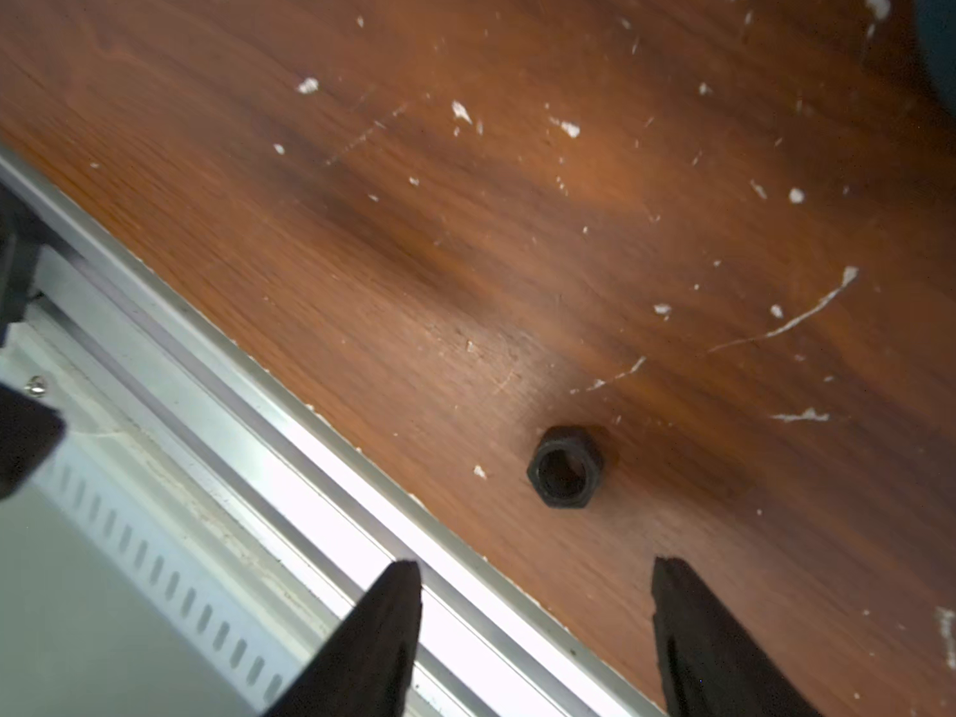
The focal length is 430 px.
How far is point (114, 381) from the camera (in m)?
0.204
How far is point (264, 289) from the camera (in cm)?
17.0
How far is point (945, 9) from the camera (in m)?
0.102
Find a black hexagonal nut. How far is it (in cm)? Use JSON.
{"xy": [564, 468], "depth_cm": 13.9}
